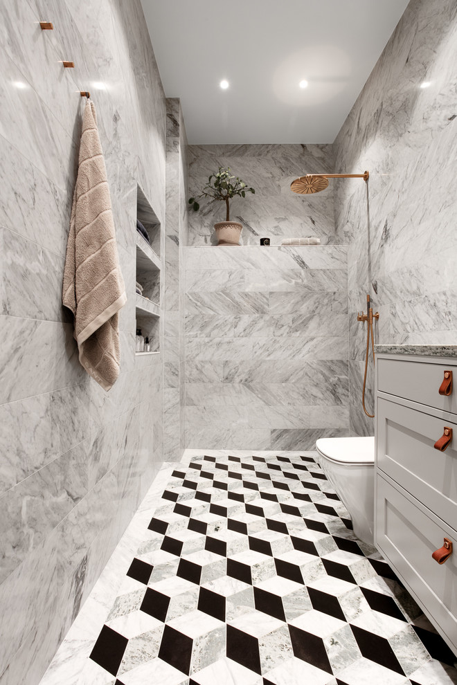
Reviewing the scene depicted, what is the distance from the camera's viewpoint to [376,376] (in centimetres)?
140

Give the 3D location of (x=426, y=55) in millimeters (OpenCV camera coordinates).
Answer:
(1053, -1528, 1799)

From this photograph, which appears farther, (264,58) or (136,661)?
(264,58)

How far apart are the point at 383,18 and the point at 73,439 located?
2921mm

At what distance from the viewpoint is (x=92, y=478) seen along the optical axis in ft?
4.13

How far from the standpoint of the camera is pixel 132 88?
179 cm

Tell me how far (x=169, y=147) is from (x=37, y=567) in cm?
280

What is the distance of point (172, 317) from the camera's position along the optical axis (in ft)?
8.68

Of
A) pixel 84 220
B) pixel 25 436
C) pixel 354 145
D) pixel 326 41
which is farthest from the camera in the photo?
pixel 354 145

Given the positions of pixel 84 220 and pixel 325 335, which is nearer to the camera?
pixel 84 220

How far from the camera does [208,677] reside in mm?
940

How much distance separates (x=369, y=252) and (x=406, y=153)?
2.31 feet

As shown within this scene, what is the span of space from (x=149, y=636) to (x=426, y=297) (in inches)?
75.3

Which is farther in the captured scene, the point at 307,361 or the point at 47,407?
the point at 307,361

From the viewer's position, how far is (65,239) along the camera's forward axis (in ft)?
3.45

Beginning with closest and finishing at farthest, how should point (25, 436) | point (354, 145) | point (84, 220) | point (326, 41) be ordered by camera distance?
point (25, 436) → point (84, 220) → point (326, 41) → point (354, 145)

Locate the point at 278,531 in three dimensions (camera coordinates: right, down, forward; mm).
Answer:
(246, 941, 1684)

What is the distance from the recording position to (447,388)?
899 millimetres

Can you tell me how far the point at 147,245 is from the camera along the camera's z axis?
2.15 metres

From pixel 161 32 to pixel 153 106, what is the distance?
1.37ft

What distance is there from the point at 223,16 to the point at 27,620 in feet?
9.81

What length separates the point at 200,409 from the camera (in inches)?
119

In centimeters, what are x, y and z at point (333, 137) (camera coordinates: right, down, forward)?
(102, -200, 330)
